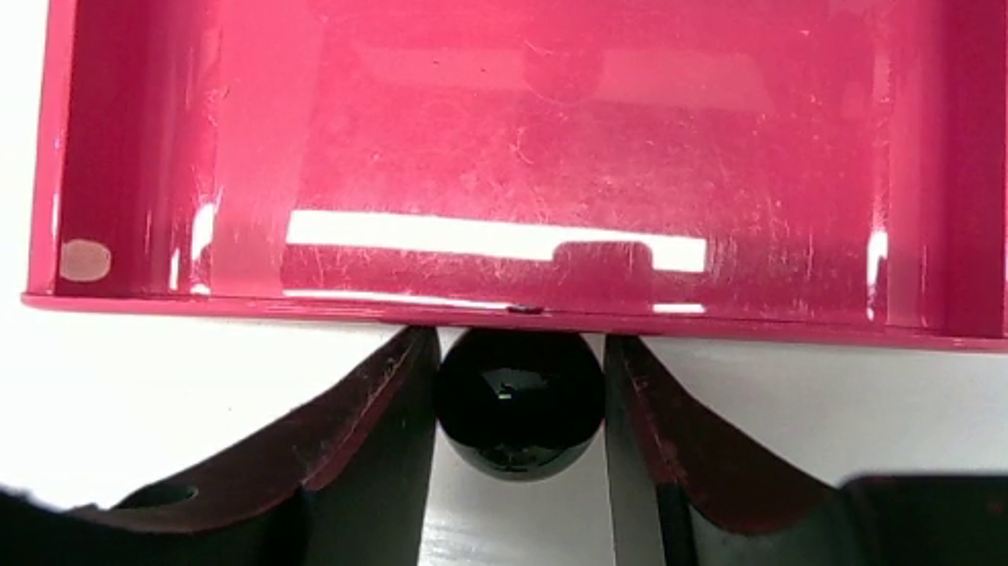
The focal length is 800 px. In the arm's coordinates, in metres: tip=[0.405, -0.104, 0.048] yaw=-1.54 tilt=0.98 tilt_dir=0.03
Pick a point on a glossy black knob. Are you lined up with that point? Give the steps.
Glossy black knob: pixel (516, 395)
Spot straight below the gripper: (523, 346)
Error right in the picture: about -0.001 m
Error up in the picture: about -0.008 m
Picture right, in the arm's axes = (cos(yaw), sin(yaw)) = (cos(-1.54), sin(-1.54)) = (0.031, -1.000)
Picture up, in the arm's axes = (-sin(yaw), cos(yaw)) = (1.000, 0.031)
Move = error right * picture right + error up * picture up = -0.001 * (0.031, -1.000) + (-0.008) * (1.000, 0.031) = (-0.008, 0.001) m
Target = tip + move = (0.405, -0.104) + (-0.008, 0.001) = (0.397, -0.103) m
Distance to move = sqrt((-0.008)^2 + 0.001^2) = 0.008 m
Lined up (within 0.02 m)? 0.008 < 0.02, so yes
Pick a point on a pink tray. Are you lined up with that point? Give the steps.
Pink tray: pixel (649, 43)
Spot straight below the gripper: (523, 346)
Error right in the picture: about 0.027 m
Error up in the picture: about 0.066 m
Picture right, in the arm's axes = (cos(yaw), sin(yaw)) = (cos(-1.54), sin(-1.54)) = (0.031, -1.000)
Picture up, in the arm's axes = (-sin(yaw), cos(yaw)) = (1.000, 0.031)
Move = error right * picture right + error up * picture up = 0.027 * (0.031, -1.000) + 0.066 * (1.000, 0.031) = (0.067, -0.025) m
Target = tip + move = (0.405, -0.104) + (0.067, -0.025) = (0.472, -0.129) m
Distance to move = sqrt(0.067^2 + (-0.025)^2) = 0.072 m
Lined up (within 0.02 m)? 0.072 >= 0.02, so no
